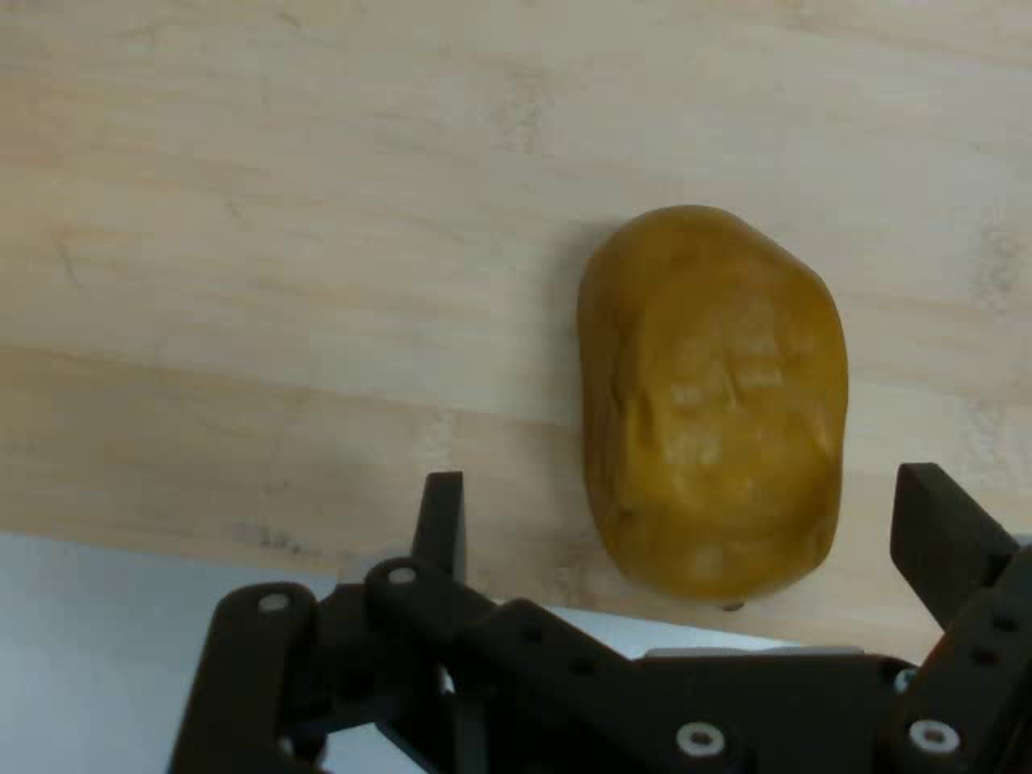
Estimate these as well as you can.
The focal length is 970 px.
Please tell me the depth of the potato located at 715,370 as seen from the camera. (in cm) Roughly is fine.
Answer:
approx. 19 centimetres
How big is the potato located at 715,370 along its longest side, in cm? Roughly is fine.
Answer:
approx. 8 centimetres
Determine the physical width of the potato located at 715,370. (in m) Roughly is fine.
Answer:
approx. 0.05 metres
